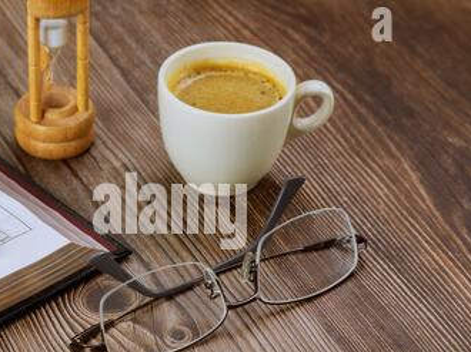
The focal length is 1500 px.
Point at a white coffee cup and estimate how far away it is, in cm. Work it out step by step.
Location: (234, 133)
Edges: (164, 140), (333, 94)
Size in pixels = sqrt((333 - 164)^2 + (140 - 94)^2) = 175 px
Physical size ≈ 7.7 cm
Depth = focal length * physical size / size in pixels = 1500 * 7.7 / 175 = 66.0 cm
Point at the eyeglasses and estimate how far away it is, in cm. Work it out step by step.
Location: (221, 287)
Edges: (70, 347), (358, 235)
Size in pixels = sqrt((358 - 70)^2 + (347 - 235)^2) = 309 px
Physical size ≈ 13.1 cm
Depth = focal length * physical size / size in pixels = 1500 * 13.1 / 309 = 63.6 cm
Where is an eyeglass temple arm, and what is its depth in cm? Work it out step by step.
Location: (269, 224)
Edges: (220, 272), (304, 177)
Size in pixels = sqrt((304 - 220)^2 + (272 - 177)^2) = 127 px
Physical size ≈ 5.7 cm
Depth = focal length * physical size / size in pixels = 1500 * 5.7 / 127 = 67.3 cm
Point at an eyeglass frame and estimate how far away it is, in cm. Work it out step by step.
Location: (220, 268)
Edges: (69, 345), (348, 220)
Size in pixels = sqrt((348 - 69)^2 + (345 - 220)^2) = 306 px
Physical size ≈ 12.7 cm
Depth = focal length * physical size / size in pixels = 1500 * 12.7 / 306 = 62.3 cm
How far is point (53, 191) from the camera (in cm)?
68.1
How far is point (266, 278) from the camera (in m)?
0.641
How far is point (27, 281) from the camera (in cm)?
62.1
